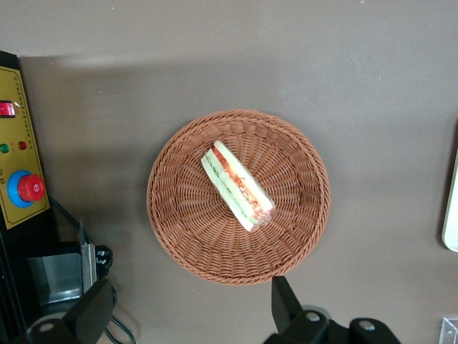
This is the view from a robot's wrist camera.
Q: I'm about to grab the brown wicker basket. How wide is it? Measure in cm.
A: About 29.1 cm.
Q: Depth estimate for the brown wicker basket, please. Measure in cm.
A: About 49.2 cm.
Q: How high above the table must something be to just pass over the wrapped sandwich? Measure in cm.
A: About 13.0 cm.
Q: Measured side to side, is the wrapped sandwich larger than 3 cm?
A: Yep.
